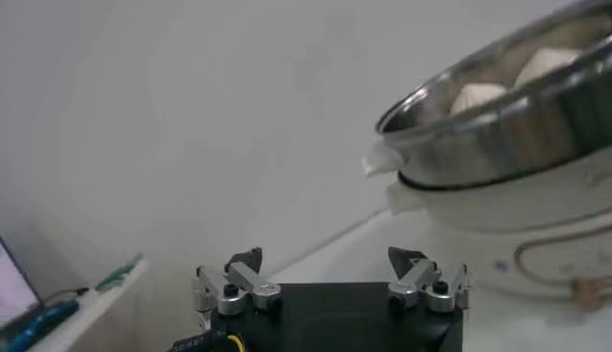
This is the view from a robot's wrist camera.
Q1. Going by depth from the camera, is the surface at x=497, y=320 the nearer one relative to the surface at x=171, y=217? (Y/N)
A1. Y

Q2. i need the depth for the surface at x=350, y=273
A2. Approx. 21.8 inches

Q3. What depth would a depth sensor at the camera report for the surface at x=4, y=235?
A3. Approx. 27.3 inches

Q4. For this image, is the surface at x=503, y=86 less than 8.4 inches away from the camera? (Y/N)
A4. N

